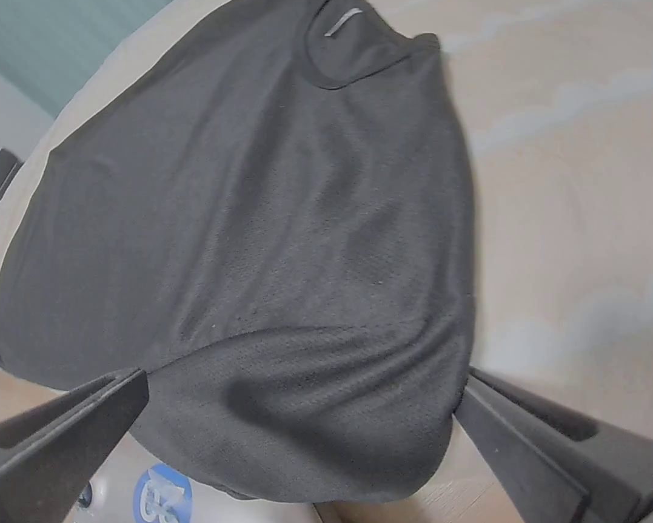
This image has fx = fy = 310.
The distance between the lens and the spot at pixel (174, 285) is 15.4 centimetres.
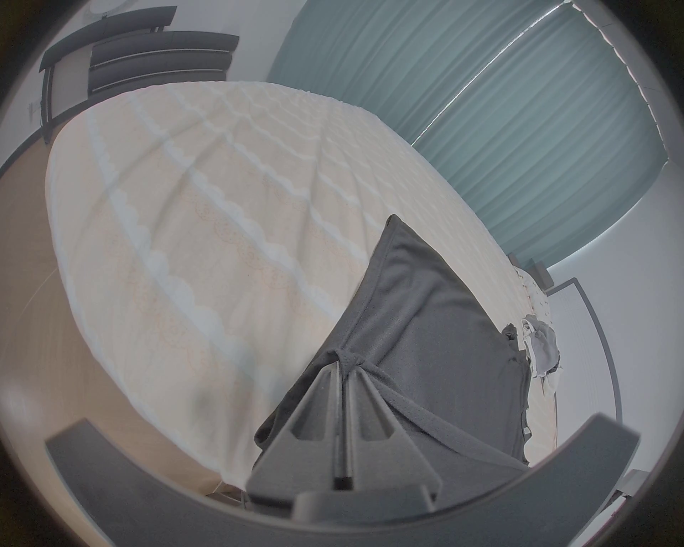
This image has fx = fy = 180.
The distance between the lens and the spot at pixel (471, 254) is 48.2 centimetres.
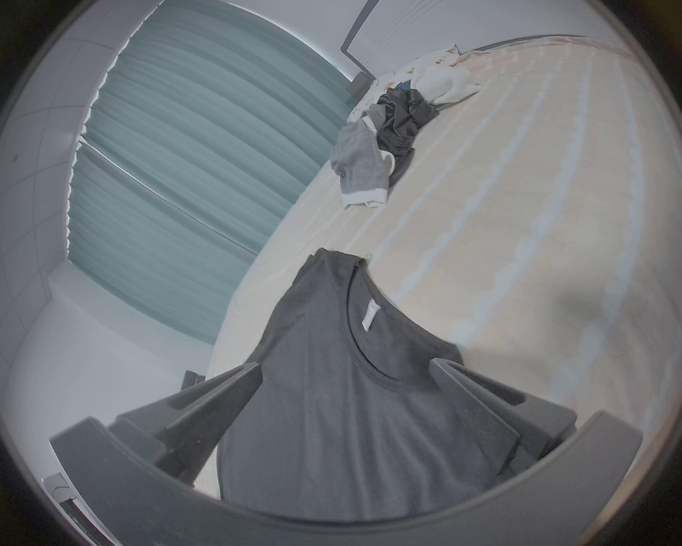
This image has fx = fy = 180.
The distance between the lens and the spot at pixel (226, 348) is 73.8 centimetres.
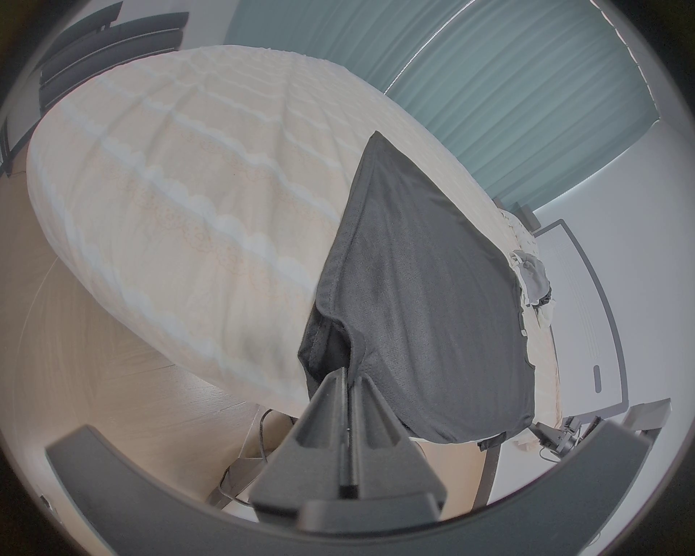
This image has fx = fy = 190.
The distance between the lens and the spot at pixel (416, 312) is 18.6 centimetres.
